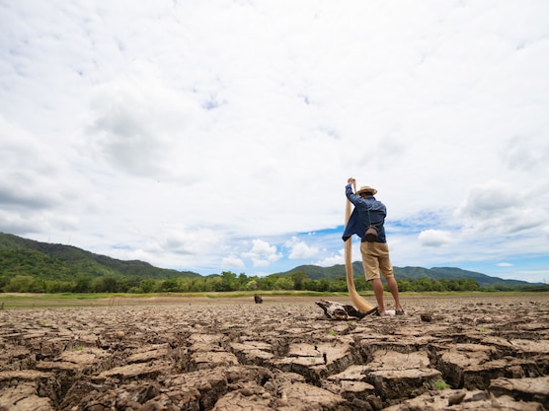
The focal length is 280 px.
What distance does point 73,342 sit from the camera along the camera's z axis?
9.54 feet

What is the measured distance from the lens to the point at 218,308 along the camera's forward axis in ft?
30.4

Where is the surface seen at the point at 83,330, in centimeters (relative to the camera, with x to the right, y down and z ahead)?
(-261, 172, 385)

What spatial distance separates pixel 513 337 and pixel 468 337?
43 cm

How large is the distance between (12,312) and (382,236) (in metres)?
9.91

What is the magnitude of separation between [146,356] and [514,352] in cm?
282

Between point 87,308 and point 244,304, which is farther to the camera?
point 244,304

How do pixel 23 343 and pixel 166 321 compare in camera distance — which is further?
pixel 166 321

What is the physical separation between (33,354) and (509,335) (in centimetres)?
435

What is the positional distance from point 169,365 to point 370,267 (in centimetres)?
409

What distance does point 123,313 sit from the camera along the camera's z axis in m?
7.31

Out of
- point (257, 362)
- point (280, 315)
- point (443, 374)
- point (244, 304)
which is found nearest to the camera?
point (443, 374)

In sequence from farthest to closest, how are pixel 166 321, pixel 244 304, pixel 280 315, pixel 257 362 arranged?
pixel 244 304 > pixel 280 315 > pixel 166 321 > pixel 257 362

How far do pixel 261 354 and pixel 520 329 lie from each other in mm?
2833

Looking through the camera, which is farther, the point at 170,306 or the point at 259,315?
the point at 170,306

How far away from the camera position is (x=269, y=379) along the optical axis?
1841mm

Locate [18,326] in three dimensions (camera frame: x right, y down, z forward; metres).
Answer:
(-3.79, 1.81, 4.16)

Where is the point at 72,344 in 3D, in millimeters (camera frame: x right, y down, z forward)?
(-2037, 1413, 2843)

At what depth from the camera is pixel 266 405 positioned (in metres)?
1.38

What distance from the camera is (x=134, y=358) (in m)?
2.29

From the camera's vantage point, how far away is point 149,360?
88.2 inches

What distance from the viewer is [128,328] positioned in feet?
13.2

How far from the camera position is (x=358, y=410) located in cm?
138
